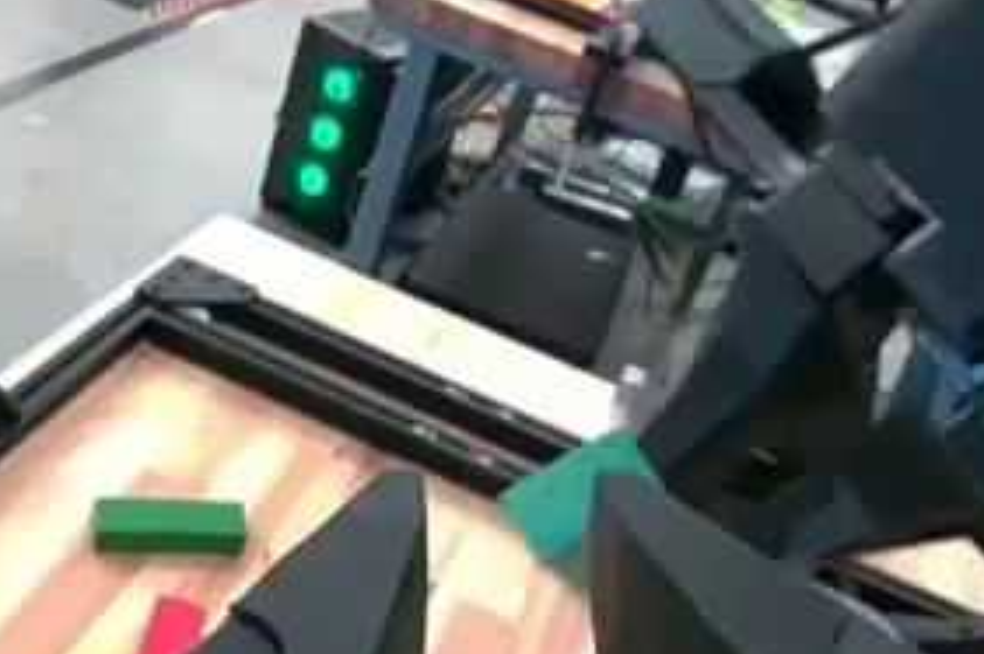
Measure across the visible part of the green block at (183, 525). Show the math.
Real span: about 7.5 cm
Opposite edges: (92, 523), (246, 528)
Apparent span = sqrt((246 - 92)^2 + (528 - 523)^2) = 154 px
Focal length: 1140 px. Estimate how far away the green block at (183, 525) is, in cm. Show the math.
Distance from the camera = focal length * real span / apparent span = 1140 * 7.5 / 154 = 55.5 cm
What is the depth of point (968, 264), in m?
0.192
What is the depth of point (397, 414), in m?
0.693
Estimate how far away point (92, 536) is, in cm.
55.8
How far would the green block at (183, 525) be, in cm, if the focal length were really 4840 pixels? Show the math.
Distance from the camera = focal length * real span / apparent span = 4840 * 7.5 / 154 = 235.7 cm
